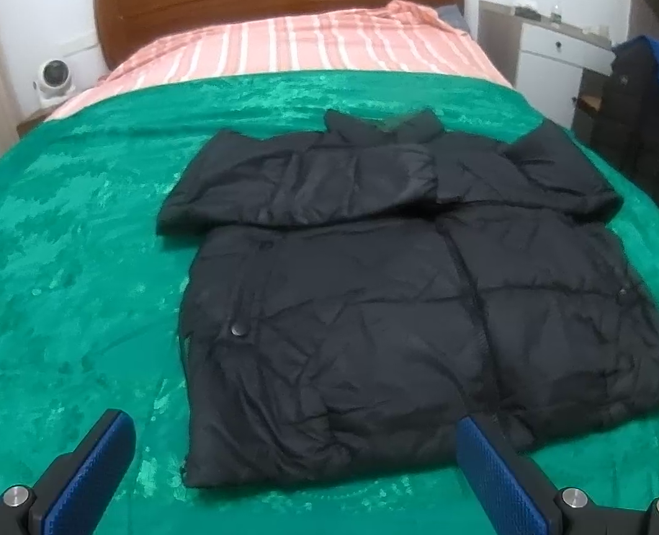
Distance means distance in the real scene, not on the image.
how far between the spot at pixel [367, 179] and the spot at pixel [52, 177]
64.5 cm
how far between the spot at pixel [268, 460] and the spot at pixel [599, 264]
35.4 cm
how far between the spot at pixel [515, 328] and the spot at pixel [126, 62]
212.0 cm
Tell me the distance from the viewpoint to the spot at pixel [273, 498].
21.8 cm
whether the spot at pixel [126, 62] is farther from the viewer than the spot at pixel [599, 264]
Yes
the spot at pixel [52, 177] further than 150 cm from cam
No
Need to know if the spot at pixel [515, 328] is further from the camera than the spot at pixel [367, 179].
No
Depth reading at the spot at pixel [268, 460]?
21.7 cm
